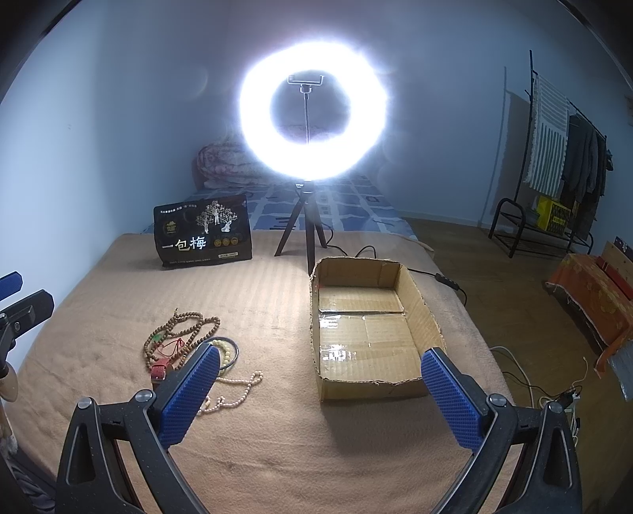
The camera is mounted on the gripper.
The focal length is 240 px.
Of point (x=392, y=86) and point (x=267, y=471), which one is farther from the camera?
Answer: Point (x=392, y=86)
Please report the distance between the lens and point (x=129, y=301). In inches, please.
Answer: 16.2 inches
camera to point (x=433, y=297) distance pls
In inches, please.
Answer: 18.9 inches
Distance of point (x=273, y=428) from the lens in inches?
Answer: 9.9 inches
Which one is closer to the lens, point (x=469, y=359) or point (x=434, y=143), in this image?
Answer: Point (x=469, y=359)
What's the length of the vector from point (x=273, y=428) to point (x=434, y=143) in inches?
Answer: 77.7 inches
